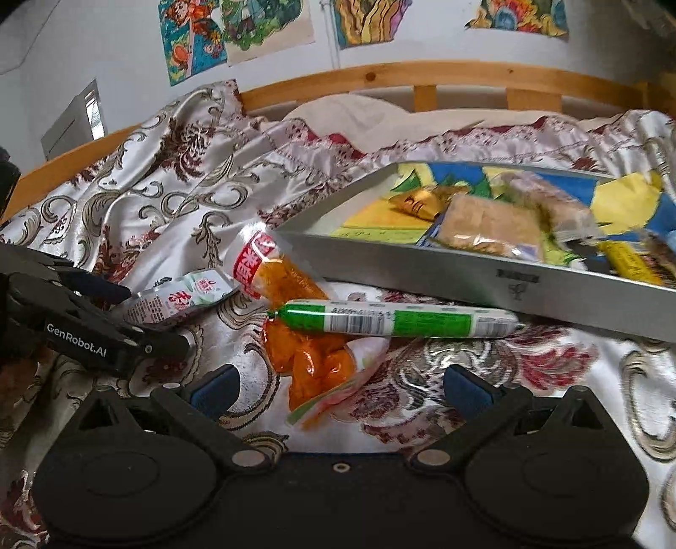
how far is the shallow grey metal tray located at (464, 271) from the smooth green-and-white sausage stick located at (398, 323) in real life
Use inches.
1.9
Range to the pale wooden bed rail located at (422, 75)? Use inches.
19.6
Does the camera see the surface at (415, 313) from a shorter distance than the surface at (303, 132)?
yep
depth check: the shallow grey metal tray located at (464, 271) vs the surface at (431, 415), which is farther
shallow grey metal tray located at (464, 271)
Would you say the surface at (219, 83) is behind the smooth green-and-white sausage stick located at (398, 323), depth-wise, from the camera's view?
yep
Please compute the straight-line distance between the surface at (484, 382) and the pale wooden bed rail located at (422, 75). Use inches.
24.1
